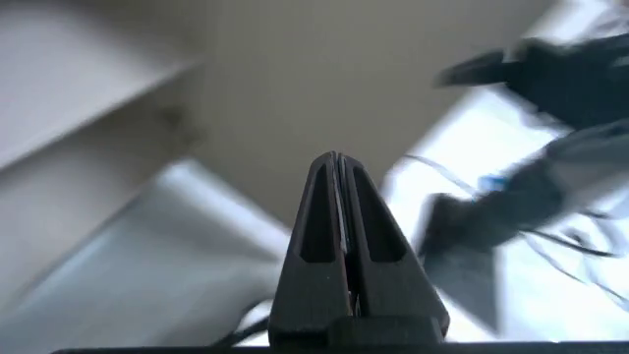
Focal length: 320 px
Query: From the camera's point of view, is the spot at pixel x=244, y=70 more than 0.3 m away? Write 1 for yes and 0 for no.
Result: 1
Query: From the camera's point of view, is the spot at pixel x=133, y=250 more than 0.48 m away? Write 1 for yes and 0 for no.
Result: 1
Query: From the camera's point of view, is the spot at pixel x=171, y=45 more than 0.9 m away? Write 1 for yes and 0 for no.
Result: 0
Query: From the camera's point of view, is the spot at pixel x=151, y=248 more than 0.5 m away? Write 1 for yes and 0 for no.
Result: 1
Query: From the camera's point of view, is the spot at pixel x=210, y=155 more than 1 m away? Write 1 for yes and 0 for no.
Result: 0
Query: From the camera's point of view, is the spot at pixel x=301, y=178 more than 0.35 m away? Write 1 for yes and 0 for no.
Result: 1
